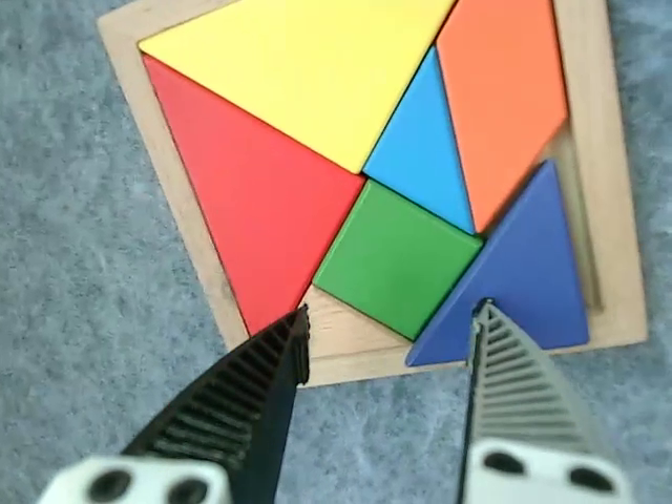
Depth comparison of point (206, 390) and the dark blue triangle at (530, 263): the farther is the dark blue triangle at (530, 263).
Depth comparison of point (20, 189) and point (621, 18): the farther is point (20, 189).
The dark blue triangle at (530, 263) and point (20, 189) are 16.9 centimeters apart.
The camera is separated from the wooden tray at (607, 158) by 11.3 centimeters.
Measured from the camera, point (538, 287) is 12.7 centimeters away.
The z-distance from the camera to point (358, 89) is 11.9 centimeters.
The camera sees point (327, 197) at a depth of 13.0 centimeters.
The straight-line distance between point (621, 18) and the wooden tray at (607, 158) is 3.2 centimeters.
